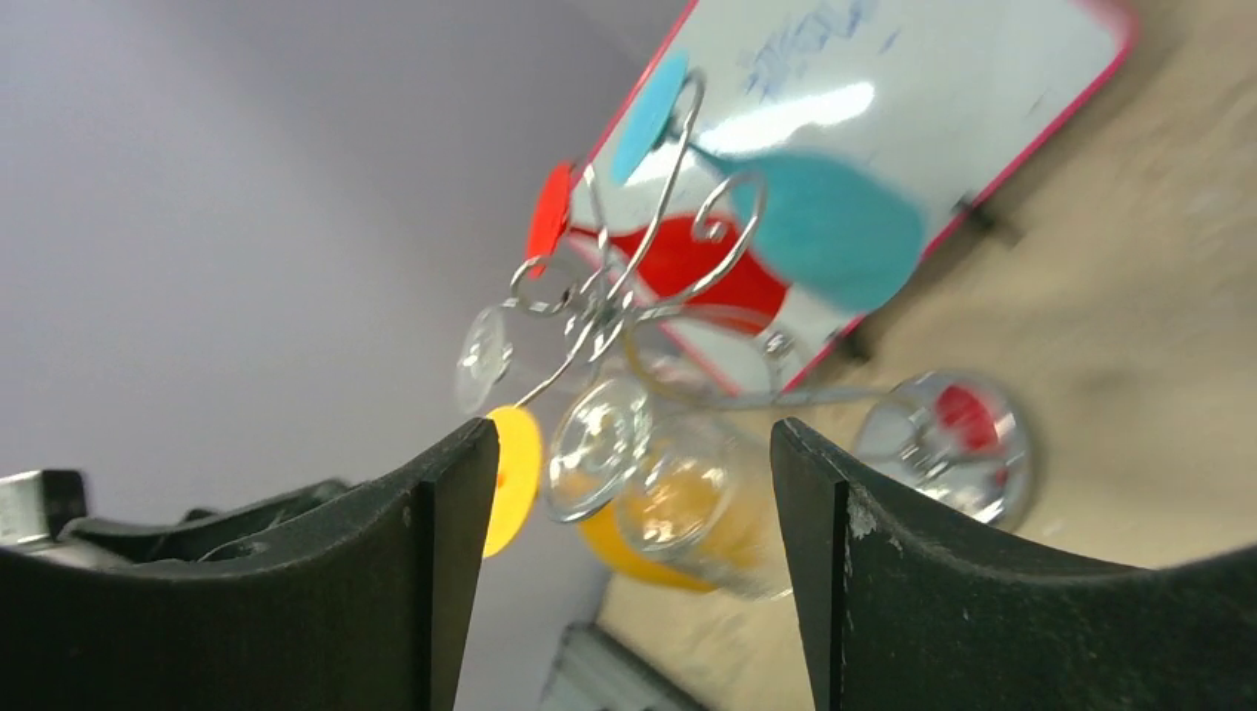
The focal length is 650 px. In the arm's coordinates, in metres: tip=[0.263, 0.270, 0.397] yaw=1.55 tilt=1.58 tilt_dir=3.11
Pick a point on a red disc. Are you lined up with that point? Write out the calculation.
Red disc: at (552, 211)
Spot straight below the gripper: (1200, 685)
Error right in the picture: about -0.129 m
Error up in the picture: about 0.246 m
Picture right, in the arm's axes = (cos(yaw), sin(yaw)) = (cos(1.55), sin(1.55)) = (0.021, 1.000)
Picture up, in the arm's axes = (-sin(yaw), cos(yaw)) = (-1.000, 0.021)
Move = error right * picture right + error up * picture up = -0.129 * (0.021, 1.000) + 0.246 * (-1.000, 0.021) = (-0.249, -0.124) m
Goal = tip + move = (0.263, 0.270) + (-0.249, -0.124) = (0.014, 0.146) m
Length of the move = sqrt((-0.249)^2 + (-0.124)^2) = 0.278 m
Lined up (within 0.02 m)? 0.278 >= 0.02, so no
